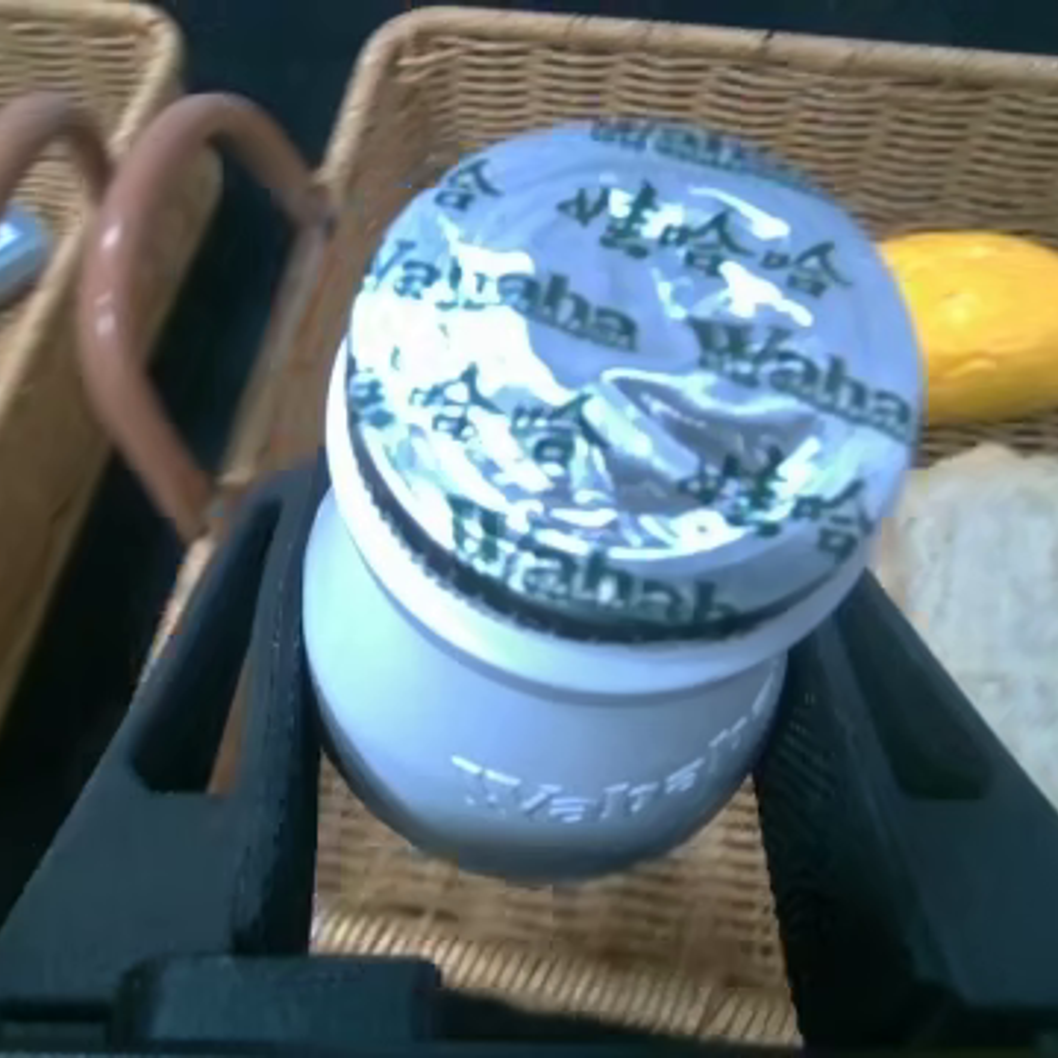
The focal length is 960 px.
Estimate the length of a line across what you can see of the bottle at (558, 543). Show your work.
Actual span: about 6.6 cm
Edges: (420, 845), (742, 143)
Span in pixels = sqrt((742 - 420)^2 + (845 - 143)^2) = 772 px
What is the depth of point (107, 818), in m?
0.073
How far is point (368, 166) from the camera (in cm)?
31.2
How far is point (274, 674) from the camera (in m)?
0.085
